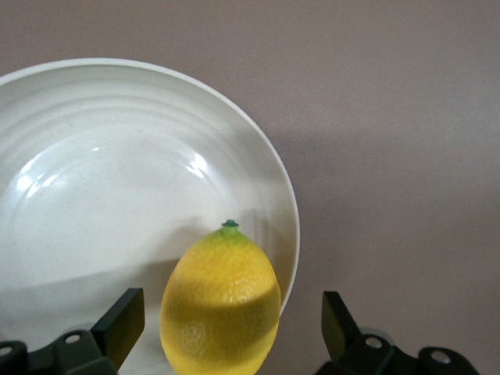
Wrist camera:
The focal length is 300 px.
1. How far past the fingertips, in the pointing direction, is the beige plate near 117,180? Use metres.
0.008 m
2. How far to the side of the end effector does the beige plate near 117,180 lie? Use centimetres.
6.4 cm left
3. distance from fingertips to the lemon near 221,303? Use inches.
1.2 in
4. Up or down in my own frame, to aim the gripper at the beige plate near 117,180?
up
